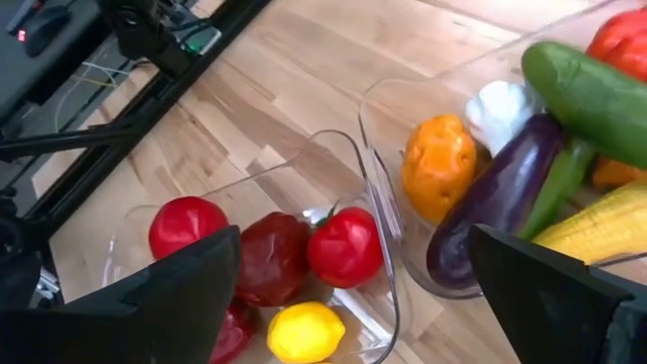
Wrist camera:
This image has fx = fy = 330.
1. To place a caption next to the green cucumber located at (592, 91) outside the gap between the green cucumber located at (592, 91) and the gripper, should it sit to the right or left of the green cucumber located at (592, 91)?
Options: right | left
right
2. Suppose the camera faces due south. Is the green cucumber located at (592, 91) on the west or east side of the purple eggplant located at (494, 197)?
Options: east | west
west
3. To set a cup down right next to the purple eggplant located at (494, 197), which side of the image should it go on, left or right?
Options: left | right
right
